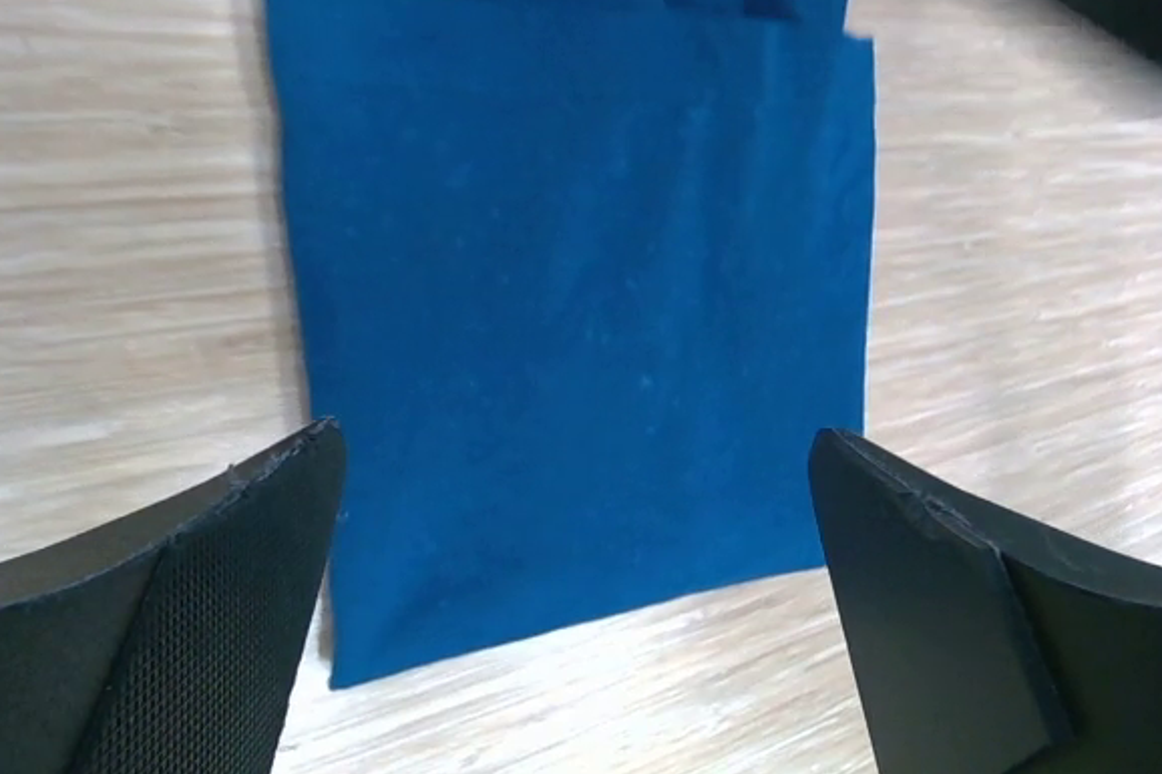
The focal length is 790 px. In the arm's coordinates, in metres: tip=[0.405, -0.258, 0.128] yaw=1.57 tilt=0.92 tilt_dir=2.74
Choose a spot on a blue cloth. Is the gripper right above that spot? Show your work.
Blue cloth: at (579, 149)
Where the gripper would land: (431, 387)
Error right in the image ≈ 0.047 m
Error up in the image ≈ 0.074 m
Image right, in the arm's axes = (cos(yaw), sin(yaw)) = (cos(1.57), sin(1.57)) = (0.001, 1.000)
Image up, in the arm's axes = (-sin(yaw), cos(yaw)) = (-1.000, 0.001)
Move = error right · image right + error up · image up = 0.047 · (0.001, 1.000) + 0.074 · (-1.000, 0.001) = (-0.074, 0.047) m
New position = tip + move = (0.405, -0.258) + (-0.074, 0.047) = (0.331, -0.211) m
Length of the move = √((-0.074)² + 0.047²) = 0.088 m
Lined up (within 0.02 m)? 0.088 ≥ 0.02, so no
